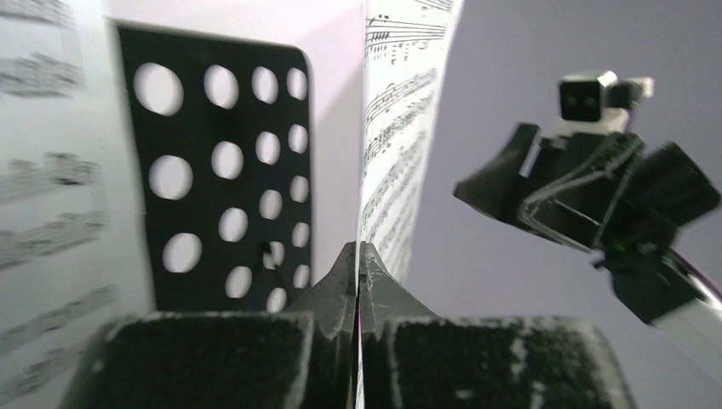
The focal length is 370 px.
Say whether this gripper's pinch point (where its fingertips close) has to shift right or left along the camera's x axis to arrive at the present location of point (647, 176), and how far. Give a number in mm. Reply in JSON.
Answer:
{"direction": "right", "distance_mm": 244}

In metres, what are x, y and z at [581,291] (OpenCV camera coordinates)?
(0.450, 0.185, 0.755)

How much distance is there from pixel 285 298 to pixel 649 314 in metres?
0.341

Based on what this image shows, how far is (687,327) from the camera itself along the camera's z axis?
335 millimetres

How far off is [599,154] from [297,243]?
0.260 meters

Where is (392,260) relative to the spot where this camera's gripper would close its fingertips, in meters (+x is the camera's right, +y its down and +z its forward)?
(0.014, 0.008, 0.022)

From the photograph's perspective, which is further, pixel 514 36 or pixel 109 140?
pixel 514 36

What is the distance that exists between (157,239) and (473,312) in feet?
2.881

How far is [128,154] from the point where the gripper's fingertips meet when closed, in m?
0.107

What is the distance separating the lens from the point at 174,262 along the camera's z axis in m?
0.186

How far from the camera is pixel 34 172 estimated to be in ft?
0.390

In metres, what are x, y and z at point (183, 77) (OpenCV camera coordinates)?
(-0.091, -0.062, 0.181)

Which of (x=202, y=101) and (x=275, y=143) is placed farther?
(x=275, y=143)

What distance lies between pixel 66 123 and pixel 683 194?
0.420m

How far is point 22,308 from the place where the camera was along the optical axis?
0.388ft

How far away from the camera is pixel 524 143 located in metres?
0.335

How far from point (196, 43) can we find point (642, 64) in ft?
2.507

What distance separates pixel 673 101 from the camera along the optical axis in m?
0.630

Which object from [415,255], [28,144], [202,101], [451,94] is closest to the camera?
[28,144]

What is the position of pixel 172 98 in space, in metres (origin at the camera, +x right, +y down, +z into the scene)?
(-0.094, -0.050, 0.175)

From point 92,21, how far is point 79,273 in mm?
93

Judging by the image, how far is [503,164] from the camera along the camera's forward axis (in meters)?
0.318

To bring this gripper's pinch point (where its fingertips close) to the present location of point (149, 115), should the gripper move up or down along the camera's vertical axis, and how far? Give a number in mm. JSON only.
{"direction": "up", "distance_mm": 58}

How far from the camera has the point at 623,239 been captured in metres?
0.340

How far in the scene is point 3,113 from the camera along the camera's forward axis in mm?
110

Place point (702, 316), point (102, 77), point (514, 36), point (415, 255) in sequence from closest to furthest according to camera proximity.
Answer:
point (102, 77), point (702, 316), point (514, 36), point (415, 255)

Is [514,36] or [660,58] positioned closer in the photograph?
[660,58]
